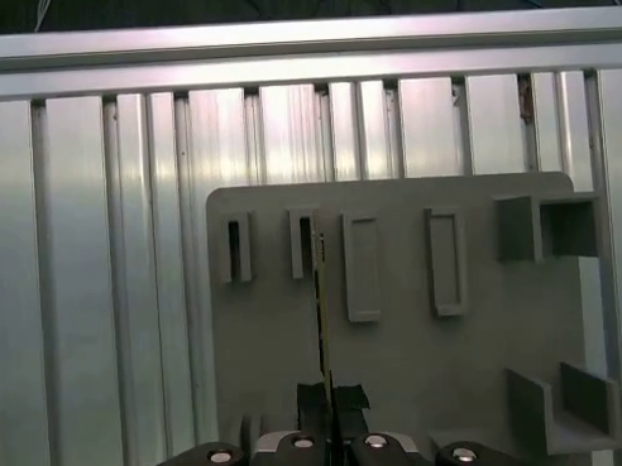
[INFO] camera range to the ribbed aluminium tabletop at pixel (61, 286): 11 inches
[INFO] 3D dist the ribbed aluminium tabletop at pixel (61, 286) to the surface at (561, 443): 11 inches
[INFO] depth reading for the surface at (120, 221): 11 inches
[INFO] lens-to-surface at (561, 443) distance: 10 inches
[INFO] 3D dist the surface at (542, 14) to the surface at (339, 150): 6 inches
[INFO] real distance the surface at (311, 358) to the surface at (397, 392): 2 inches
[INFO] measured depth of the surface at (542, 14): 11 inches
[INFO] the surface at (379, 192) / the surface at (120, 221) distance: 6 inches
